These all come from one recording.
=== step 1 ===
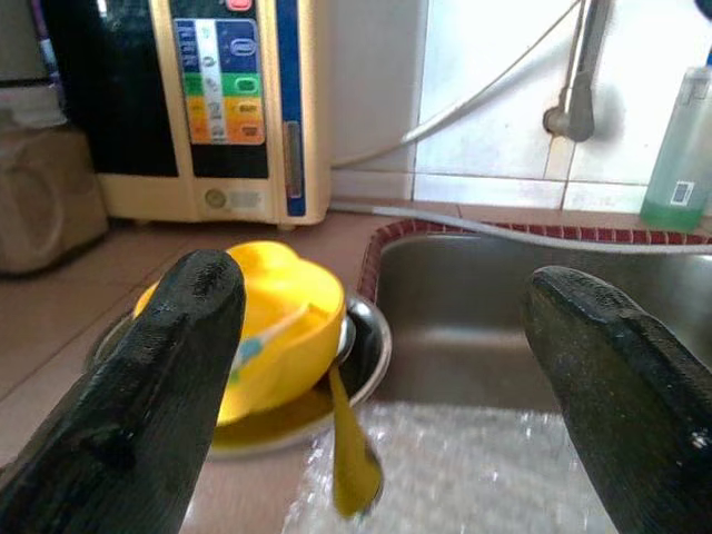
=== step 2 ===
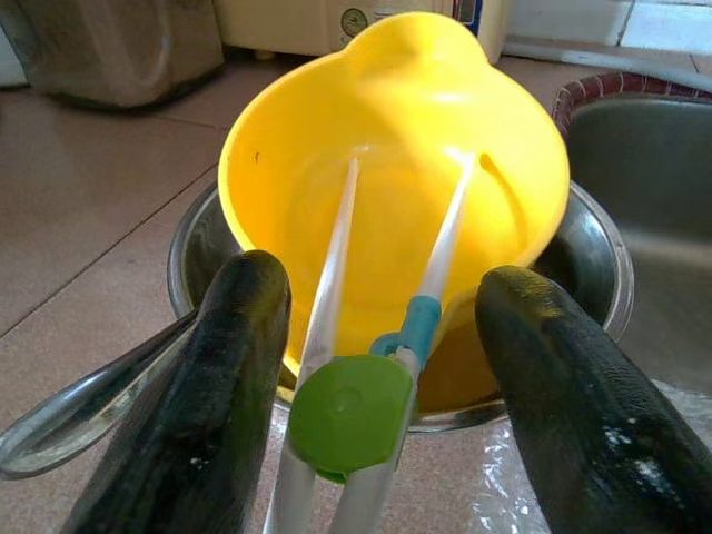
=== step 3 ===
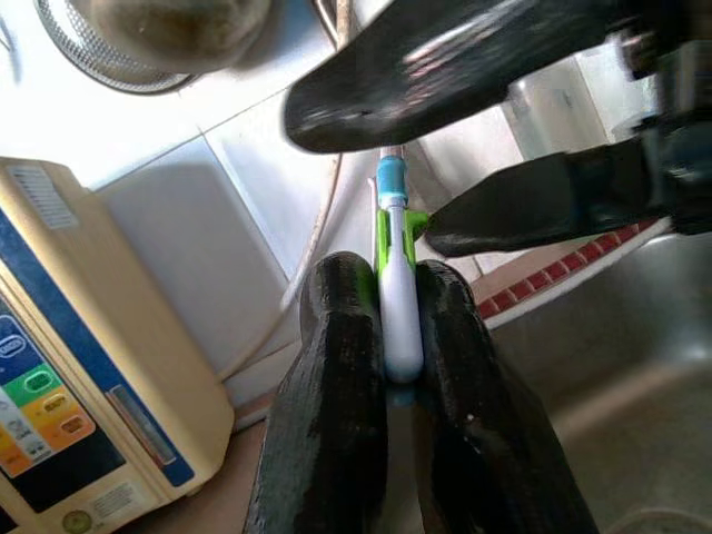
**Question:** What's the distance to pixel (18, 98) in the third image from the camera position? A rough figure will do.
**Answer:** 450 mm.

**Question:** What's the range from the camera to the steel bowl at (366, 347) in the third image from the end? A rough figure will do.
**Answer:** 272 mm.

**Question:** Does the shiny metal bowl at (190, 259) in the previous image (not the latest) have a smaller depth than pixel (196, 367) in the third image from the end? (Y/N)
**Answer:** N.

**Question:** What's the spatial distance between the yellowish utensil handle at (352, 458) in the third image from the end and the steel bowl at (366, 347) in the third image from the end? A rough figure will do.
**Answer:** 109 mm.

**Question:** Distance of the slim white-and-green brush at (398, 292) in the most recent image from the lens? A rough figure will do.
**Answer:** 82 mm.

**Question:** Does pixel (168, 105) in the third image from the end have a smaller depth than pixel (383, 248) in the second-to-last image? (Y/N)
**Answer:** N.

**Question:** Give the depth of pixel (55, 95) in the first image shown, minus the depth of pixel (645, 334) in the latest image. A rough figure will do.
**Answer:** -62 mm.

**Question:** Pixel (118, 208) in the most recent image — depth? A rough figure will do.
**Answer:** 460 mm.

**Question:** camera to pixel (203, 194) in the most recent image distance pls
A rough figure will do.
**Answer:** 469 mm.

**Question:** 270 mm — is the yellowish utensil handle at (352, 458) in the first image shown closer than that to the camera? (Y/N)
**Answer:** Y.

